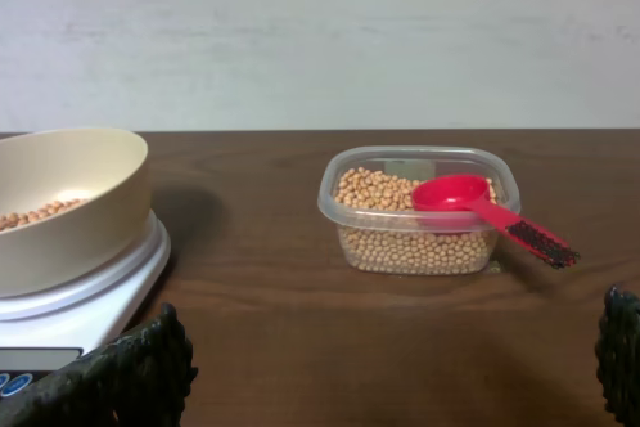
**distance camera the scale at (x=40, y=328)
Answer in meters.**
0.278

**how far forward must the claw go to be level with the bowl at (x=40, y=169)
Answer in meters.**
0.263

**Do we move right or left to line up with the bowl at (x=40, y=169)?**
left

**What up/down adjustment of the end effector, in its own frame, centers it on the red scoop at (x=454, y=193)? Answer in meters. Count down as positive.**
0.075

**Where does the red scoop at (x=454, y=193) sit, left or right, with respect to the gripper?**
right

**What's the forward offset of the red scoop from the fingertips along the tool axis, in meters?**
0.249

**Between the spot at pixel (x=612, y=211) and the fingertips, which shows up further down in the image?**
the fingertips

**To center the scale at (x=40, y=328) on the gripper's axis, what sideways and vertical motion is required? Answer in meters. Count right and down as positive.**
[-0.232, 0.127]

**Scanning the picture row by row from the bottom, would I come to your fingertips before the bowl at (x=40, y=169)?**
yes

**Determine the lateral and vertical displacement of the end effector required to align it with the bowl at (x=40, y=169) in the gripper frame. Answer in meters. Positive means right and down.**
[-0.302, 0.060]

